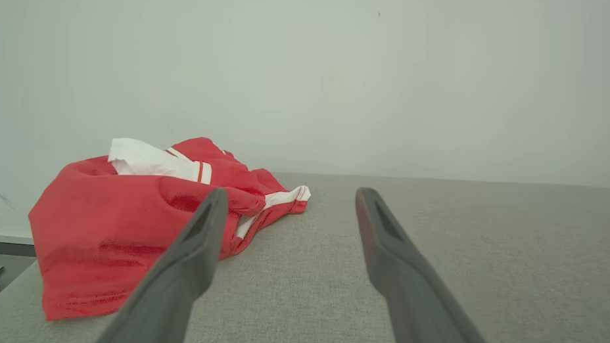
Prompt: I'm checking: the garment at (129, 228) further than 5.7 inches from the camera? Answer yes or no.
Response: yes

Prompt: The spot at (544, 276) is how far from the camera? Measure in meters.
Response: It's 0.293 meters away.

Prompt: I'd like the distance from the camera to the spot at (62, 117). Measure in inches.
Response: Roughly 24.1 inches.

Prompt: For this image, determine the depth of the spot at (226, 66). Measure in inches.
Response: It's about 22.8 inches away.

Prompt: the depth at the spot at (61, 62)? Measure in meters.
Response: Approximately 0.571 meters.

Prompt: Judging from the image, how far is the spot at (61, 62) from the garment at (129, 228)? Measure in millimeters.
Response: Estimated: 532 millimeters.

